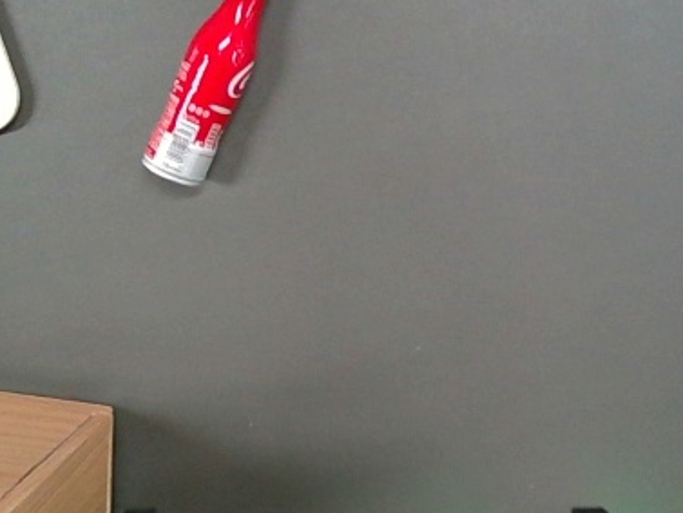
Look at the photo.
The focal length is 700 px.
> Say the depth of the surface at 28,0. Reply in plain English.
It's 617 mm away.
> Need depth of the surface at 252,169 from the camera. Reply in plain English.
I'd estimate 632 mm.
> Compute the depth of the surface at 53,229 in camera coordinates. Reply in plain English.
Roughly 659 mm from the viewpoint.
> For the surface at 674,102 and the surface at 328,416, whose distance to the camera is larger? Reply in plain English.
The surface at 328,416 is deeper.
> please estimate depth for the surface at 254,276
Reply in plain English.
Maybe 653 mm.
